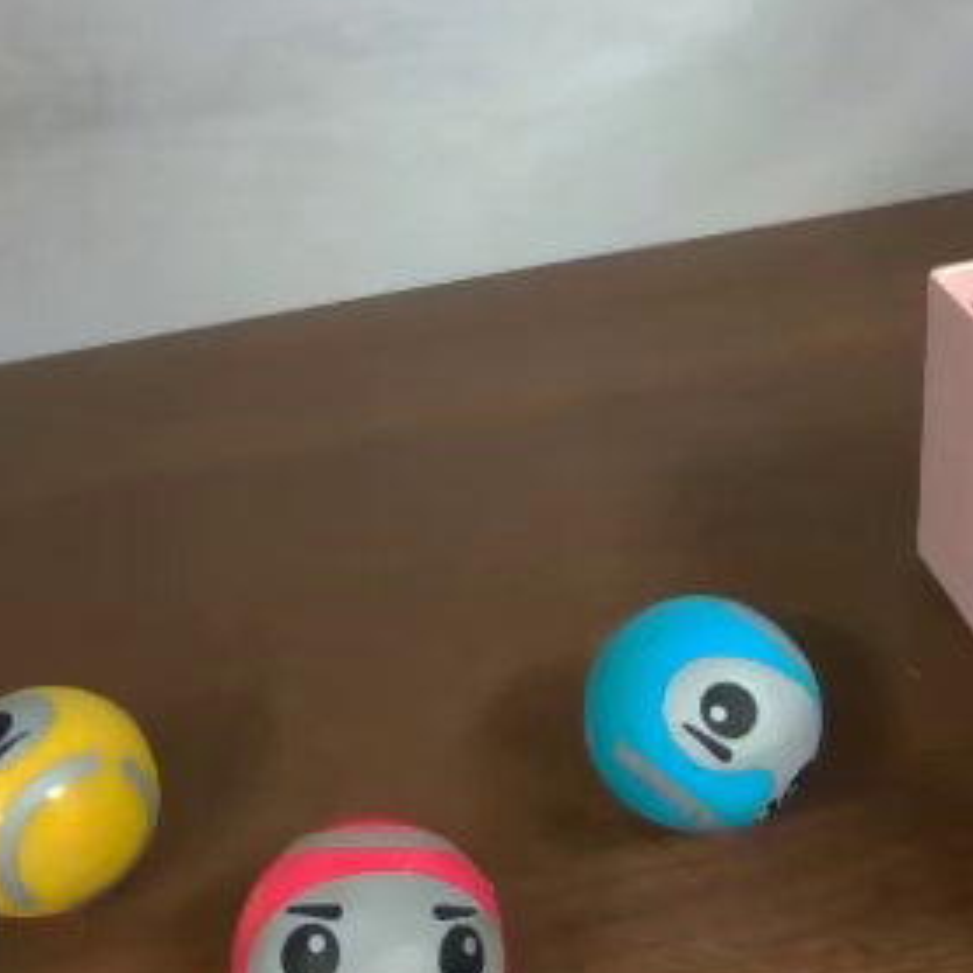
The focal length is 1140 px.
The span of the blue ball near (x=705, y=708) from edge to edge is five centimetres.
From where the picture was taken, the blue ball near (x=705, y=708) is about twenty-six centimetres away.
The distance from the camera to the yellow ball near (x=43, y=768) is twenty-eight centimetres.
